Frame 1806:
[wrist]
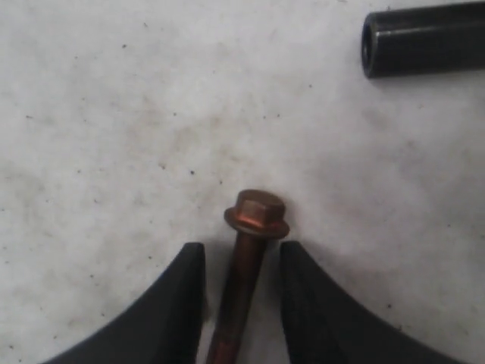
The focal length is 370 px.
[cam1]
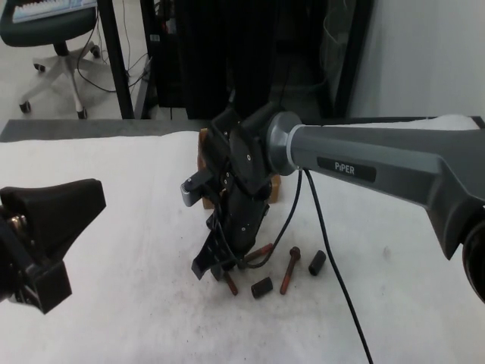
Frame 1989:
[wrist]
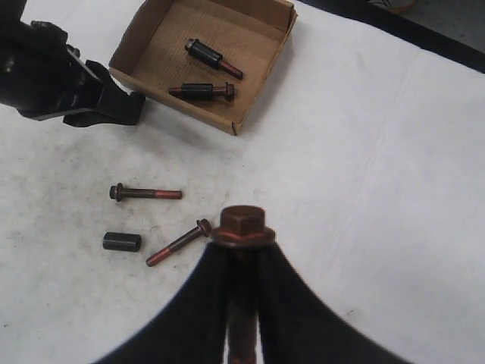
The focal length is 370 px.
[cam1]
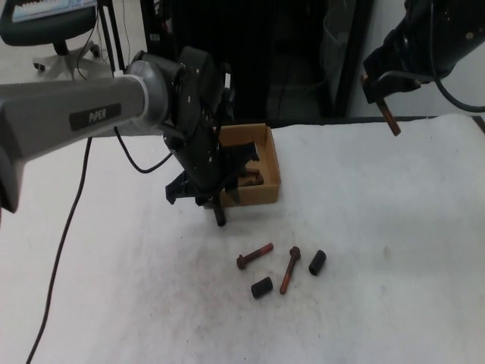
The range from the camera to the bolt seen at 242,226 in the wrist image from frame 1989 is 11 cm.
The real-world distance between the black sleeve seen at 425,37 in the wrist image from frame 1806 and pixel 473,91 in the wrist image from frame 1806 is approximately 3 cm.
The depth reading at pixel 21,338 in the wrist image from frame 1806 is 14 cm.
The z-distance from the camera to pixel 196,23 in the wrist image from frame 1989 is 45 cm.
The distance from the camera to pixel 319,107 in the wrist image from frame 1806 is 12 cm.
